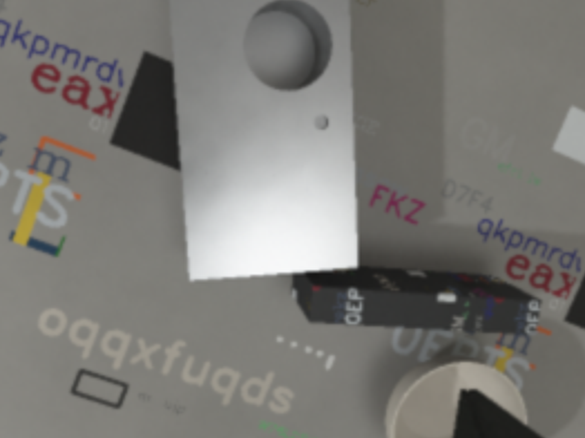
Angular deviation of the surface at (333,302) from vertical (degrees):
90°
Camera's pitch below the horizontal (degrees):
77°
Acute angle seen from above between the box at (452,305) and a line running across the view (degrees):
6°
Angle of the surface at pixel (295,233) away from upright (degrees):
90°
